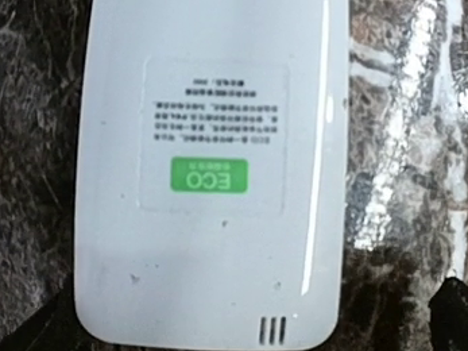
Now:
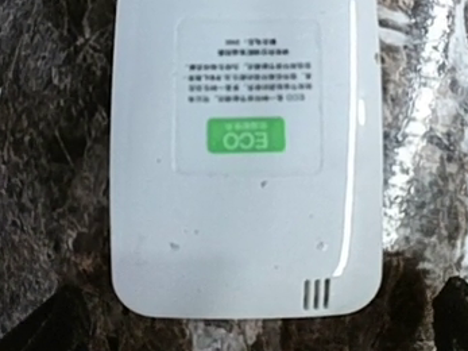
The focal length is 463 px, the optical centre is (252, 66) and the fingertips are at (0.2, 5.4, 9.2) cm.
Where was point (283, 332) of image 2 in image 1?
out of view
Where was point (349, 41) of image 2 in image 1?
[318, 85]
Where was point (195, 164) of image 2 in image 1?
[158, 201]
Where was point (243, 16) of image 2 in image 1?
[212, 56]
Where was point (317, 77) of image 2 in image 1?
[283, 121]
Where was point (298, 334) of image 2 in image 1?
out of view
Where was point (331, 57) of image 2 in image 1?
[298, 101]
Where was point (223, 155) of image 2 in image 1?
[185, 194]
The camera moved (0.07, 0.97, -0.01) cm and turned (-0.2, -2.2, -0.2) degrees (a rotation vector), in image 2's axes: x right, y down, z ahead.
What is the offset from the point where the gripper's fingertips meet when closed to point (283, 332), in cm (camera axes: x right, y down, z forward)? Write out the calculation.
Same point in image 1: out of view, so can't triangulate
Depth ≈ 9.7 cm
Right of the camera ≈ 0.7 cm
Down from the camera ≈ 6.3 cm
Offset = (right, down, depth) - fingertips = (0.7, 6.3, 9.7) - (0.2, 5.4, 9.2) = (0.5, 0.9, 0.5) cm
Between the fingers? maybe
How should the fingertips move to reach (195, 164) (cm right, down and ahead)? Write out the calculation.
Same point in image 1: (158, 201)
Lens distortion: too large to triangulate
Depth ≈ 8.6 cm
Right of the camera = (x - centre x) * depth / focal length = (195 - 252) * 8.6 / 463 = -1.1 cm
Down from the camera = (y - centre y) * depth / focal length = (164 - 66) * 8.6 / 463 = 1.8 cm
Offset = (right, down, depth) - fingertips = (-1.1, 1.8, 8.6) - (0.2, 5.4, 9.2) = (-1.3, -3.6, -0.6) cm
Between the fingers? no
